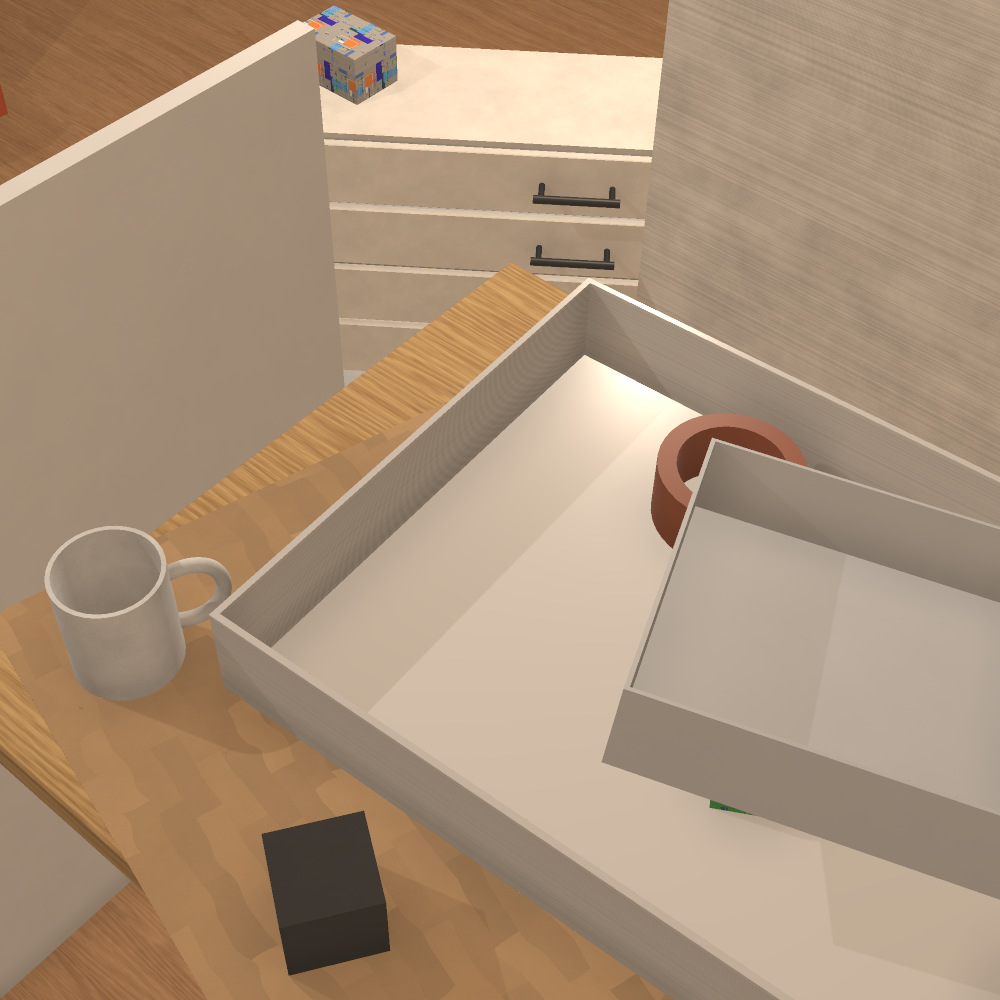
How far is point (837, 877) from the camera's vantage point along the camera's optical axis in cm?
87.2

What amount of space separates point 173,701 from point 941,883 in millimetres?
479

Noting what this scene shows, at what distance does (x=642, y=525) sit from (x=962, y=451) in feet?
1.394

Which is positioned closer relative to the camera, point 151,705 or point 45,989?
point 151,705

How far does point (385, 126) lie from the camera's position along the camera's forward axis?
1886 millimetres

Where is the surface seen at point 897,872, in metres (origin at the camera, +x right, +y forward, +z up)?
(0.232, 0.875, -0.217)

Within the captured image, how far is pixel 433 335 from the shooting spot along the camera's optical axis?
3.889ft

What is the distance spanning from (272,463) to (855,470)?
41.7 centimetres

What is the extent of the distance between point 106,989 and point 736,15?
1.200 metres

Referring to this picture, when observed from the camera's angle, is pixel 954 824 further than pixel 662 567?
No

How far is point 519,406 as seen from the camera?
111.4cm

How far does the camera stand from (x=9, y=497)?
1254mm

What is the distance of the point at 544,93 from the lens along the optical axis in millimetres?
1942

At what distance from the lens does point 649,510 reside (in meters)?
1.060

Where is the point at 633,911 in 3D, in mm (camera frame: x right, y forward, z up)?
(70, 789, -216)

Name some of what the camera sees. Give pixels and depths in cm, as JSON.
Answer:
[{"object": "cube", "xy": [327, 892], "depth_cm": 80.1}]

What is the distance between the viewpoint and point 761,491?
38.18 inches

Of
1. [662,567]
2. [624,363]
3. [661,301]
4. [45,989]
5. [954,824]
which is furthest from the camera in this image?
[45,989]
